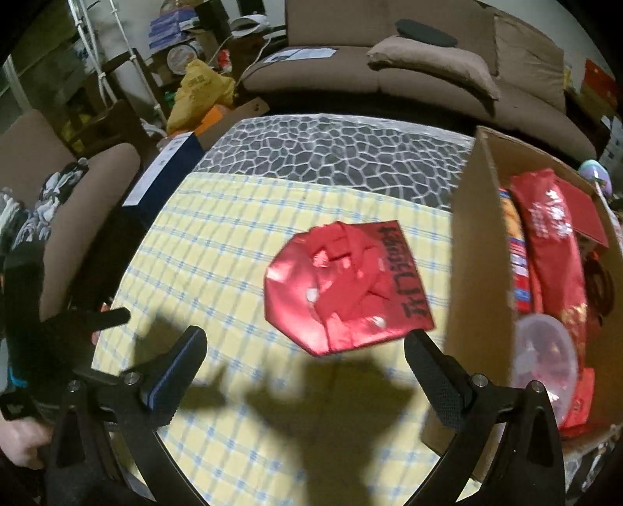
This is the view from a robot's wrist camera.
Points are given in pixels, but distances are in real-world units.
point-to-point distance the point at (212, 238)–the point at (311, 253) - 6 inches.
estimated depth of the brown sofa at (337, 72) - 29 inches.
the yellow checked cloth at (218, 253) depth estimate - 13 inches.
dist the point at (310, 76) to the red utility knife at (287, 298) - Not in this picture.
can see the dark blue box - True.
